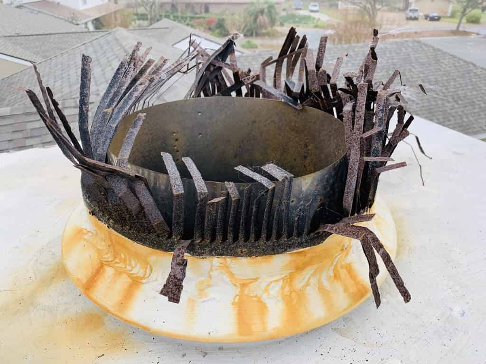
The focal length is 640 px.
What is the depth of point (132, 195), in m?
0.728
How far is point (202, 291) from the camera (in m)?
0.756
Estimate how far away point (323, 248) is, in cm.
78.4
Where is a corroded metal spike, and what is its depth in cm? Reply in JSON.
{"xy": [84, 105], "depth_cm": 78.4}
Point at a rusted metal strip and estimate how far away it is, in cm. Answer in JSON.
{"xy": [72, 150], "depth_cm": 70.2}
